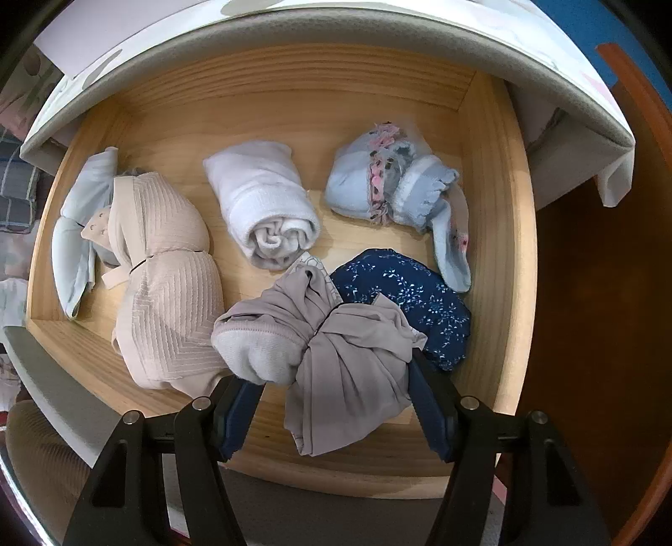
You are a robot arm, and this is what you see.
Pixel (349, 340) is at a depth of 9 centimeters.
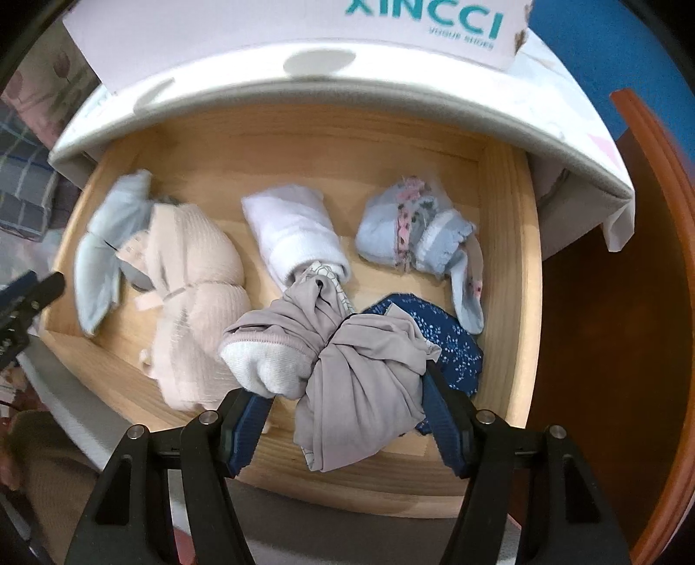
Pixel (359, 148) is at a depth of 24 centimeters.
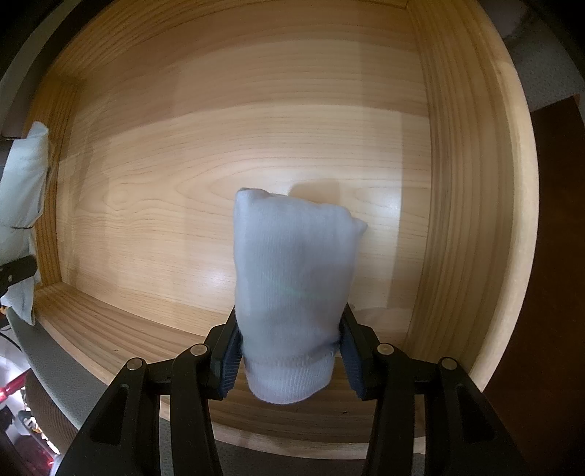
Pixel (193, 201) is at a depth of 15 centimeters.
